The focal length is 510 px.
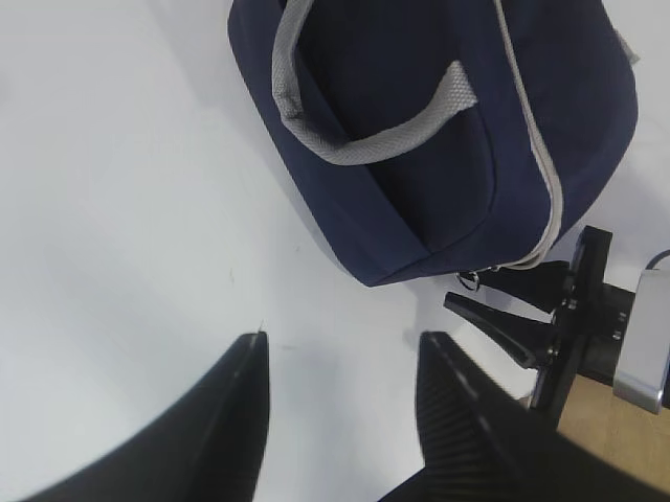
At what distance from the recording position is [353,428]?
0.362 m

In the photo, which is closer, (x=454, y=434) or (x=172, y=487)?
(x=172, y=487)

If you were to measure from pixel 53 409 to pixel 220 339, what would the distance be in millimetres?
108

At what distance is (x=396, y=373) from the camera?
37.3 centimetres

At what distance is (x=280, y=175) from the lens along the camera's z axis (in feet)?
1.227

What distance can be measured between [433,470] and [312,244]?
27.5 cm

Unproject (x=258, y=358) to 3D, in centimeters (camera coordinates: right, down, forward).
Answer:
(-1.6, 2.4, 10.2)

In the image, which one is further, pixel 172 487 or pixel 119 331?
pixel 119 331

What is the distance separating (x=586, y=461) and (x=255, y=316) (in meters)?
0.303

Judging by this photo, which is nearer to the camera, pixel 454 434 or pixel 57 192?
pixel 454 434

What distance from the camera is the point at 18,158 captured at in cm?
34.0

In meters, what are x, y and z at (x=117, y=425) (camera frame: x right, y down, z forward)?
(-0.141, 0.121, 0.332)

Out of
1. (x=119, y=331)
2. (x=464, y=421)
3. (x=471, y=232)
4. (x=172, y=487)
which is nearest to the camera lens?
(x=172, y=487)

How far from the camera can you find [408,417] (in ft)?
1.217

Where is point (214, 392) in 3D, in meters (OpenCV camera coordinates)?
(-0.021, 0.027, 0.088)

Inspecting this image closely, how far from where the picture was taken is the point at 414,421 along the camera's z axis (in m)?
0.371

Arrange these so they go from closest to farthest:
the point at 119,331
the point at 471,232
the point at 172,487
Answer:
the point at 172,487, the point at 471,232, the point at 119,331

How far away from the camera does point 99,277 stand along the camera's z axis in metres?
0.341

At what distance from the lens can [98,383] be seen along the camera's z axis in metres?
0.333

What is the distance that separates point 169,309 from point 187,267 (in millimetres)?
30

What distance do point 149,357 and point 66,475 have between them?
8.5cm

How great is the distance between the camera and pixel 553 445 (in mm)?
74

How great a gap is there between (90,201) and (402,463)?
281 mm
